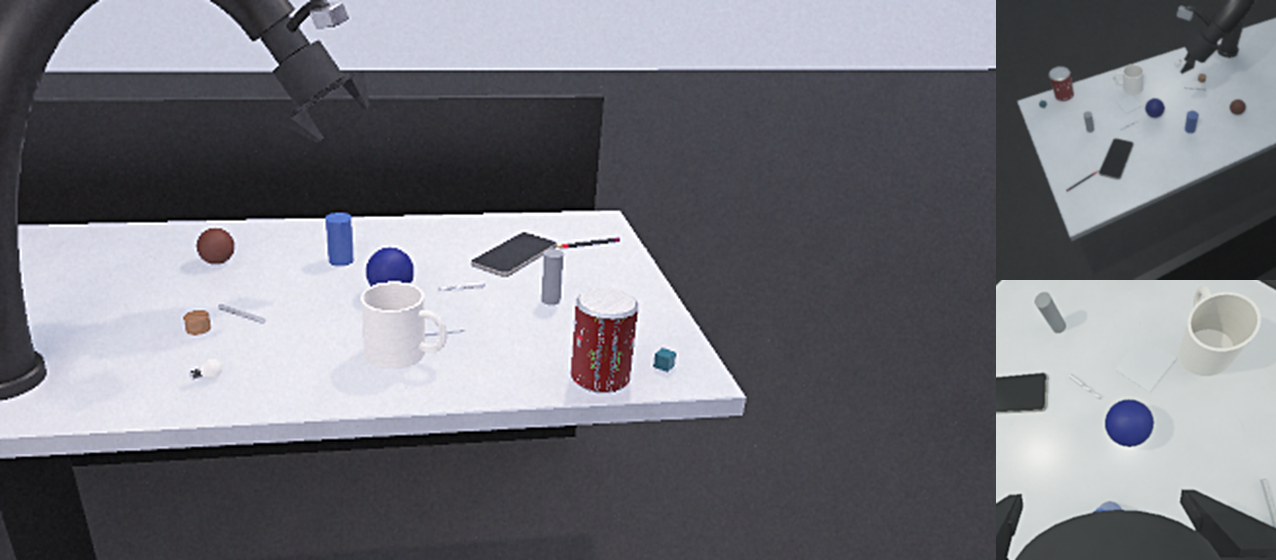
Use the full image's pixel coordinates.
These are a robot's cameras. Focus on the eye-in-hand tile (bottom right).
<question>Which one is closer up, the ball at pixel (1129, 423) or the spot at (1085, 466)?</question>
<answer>the ball at pixel (1129, 423)</answer>
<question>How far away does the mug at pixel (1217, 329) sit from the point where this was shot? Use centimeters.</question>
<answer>about 40.2 centimeters</answer>
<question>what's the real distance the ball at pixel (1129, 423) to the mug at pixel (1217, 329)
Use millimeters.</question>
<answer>about 212 millimeters</answer>
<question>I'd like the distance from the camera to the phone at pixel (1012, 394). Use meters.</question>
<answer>about 0.389 meters</answer>
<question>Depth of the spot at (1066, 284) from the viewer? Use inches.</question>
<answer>about 17.3 inches</answer>
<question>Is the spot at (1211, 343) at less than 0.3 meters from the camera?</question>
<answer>nope</answer>
